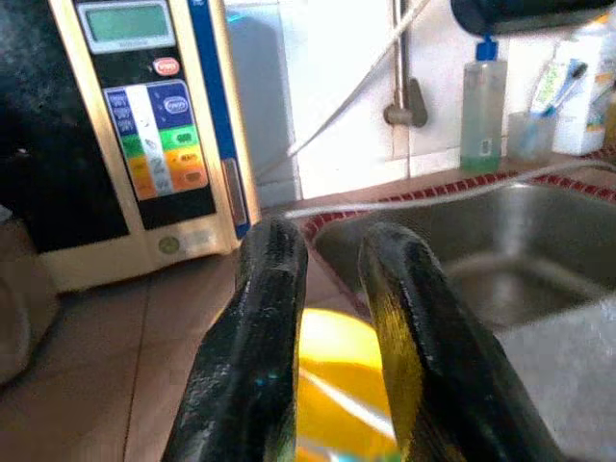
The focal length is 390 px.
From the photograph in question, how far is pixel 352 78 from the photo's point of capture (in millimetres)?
574

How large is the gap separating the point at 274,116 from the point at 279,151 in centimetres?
5.0

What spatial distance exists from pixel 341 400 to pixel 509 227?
0.54m

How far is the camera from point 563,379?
21.7 centimetres

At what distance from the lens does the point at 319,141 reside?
0.59m

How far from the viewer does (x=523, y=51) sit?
2.161 feet

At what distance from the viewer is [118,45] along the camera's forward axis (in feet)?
1.05

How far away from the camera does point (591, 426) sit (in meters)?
0.19

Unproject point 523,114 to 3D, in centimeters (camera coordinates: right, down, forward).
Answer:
(37.0, -20.2, 66.8)

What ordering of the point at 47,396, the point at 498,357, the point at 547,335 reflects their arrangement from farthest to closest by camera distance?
the point at 47,396 → the point at 547,335 → the point at 498,357

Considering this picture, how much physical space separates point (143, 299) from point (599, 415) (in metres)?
0.37

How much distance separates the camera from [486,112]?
603mm

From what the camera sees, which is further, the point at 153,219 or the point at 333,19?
the point at 333,19

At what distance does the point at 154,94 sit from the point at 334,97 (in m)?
0.30

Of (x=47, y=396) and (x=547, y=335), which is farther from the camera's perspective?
(x=47, y=396)

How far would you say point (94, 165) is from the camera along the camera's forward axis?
344 millimetres

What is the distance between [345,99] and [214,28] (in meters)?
0.27

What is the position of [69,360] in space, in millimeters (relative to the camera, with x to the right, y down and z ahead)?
(-197, 107, 315)

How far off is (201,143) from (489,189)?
1.473ft

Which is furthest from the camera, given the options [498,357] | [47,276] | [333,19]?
[333,19]

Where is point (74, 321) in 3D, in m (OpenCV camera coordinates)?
(-0.222, 0.086, 0.362)

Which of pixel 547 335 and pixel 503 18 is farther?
pixel 503 18

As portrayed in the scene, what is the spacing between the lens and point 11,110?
310mm
